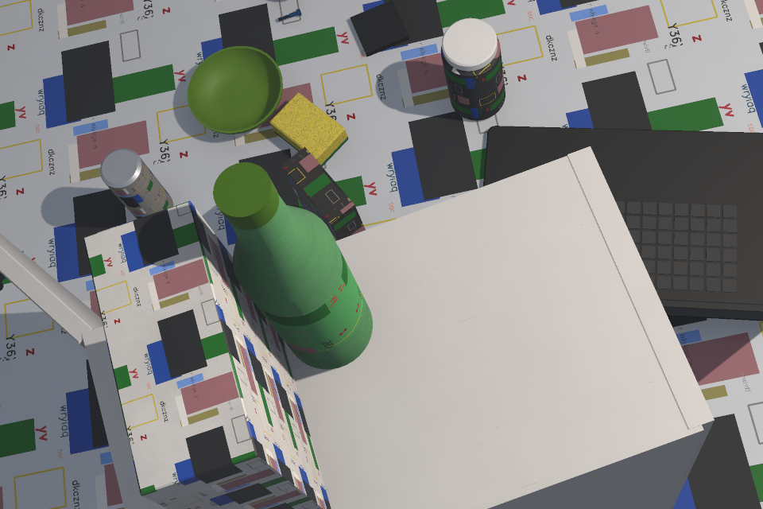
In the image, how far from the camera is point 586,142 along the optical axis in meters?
1.518

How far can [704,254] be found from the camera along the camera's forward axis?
1443 millimetres

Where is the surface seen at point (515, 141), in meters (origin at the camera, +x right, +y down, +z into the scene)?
(0.170, -0.143, 1.533)

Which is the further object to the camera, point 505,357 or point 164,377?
point 505,357

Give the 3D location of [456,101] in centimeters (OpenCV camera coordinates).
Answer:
(9.5, -19.4, 153.1)

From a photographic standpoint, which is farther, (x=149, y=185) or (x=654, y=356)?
(x=149, y=185)

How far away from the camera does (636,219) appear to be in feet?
4.827

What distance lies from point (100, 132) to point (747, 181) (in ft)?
2.795

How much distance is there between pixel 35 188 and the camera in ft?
5.342

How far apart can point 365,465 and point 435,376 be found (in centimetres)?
7.4

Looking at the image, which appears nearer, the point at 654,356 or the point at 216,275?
the point at 216,275

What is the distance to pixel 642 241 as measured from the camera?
1.460 meters

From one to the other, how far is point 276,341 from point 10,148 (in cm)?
99.8

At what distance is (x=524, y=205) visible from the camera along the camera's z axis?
82.7cm

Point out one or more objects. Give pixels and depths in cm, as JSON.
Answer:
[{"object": "box", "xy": [322, 195], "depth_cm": 136.2}, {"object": "bowl", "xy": [235, 90], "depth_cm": 163.1}]

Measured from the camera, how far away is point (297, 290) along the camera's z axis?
0.672m

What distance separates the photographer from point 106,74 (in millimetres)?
1676

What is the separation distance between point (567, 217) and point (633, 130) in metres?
0.733
